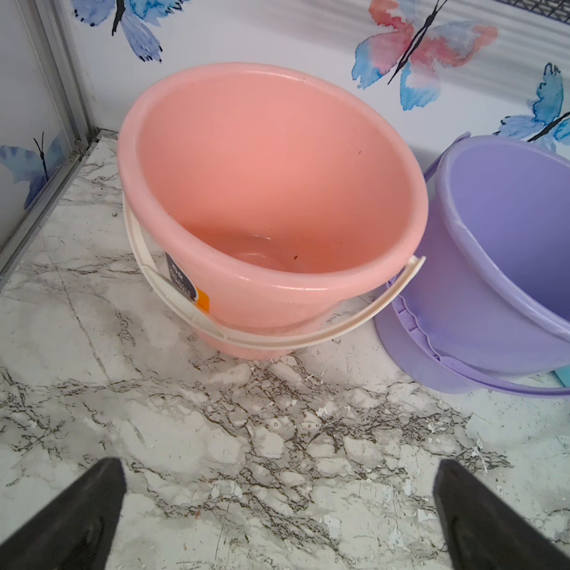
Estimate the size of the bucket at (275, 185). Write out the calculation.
Actual size: about 22.3 cm
Edge pixels: (131, 246), (411, 153)
Size in pixels = sqrt((411 - 131)^2 + (246 - 153)^2) = 295 px
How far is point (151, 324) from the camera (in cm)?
32.9
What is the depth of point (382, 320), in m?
0.357
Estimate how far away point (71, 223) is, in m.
0.371
